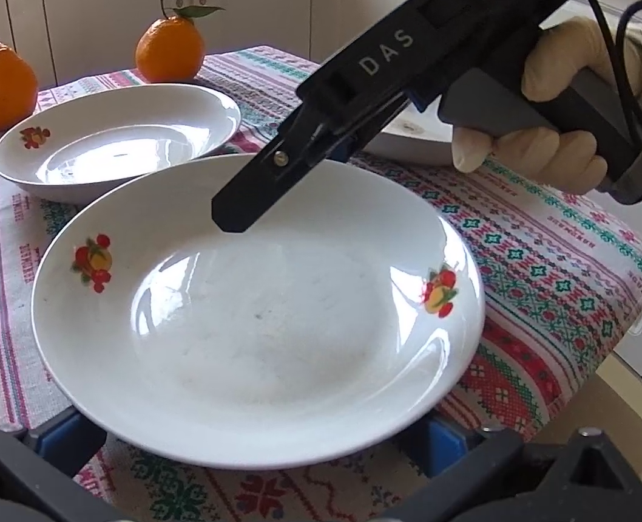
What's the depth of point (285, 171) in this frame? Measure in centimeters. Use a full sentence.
Point (285, 171) appears at a camera distance of 15.7 centimeters.
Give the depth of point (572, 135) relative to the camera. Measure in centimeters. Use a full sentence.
Measured from the camera, point (572, 135) is 17.5 centimeters away.
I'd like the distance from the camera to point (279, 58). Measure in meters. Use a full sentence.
In this image, the depth of point (279, 58) is roughly 0.577 meters.
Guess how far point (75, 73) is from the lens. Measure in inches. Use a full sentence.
Point (75, 73) appears at a camera distance of 36.9 inches.
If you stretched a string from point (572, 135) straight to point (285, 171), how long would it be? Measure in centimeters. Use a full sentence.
Taking depth into account, point (572, 135) and point (285, 171) are 13.0 centimeters apart.
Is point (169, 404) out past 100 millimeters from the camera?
yes
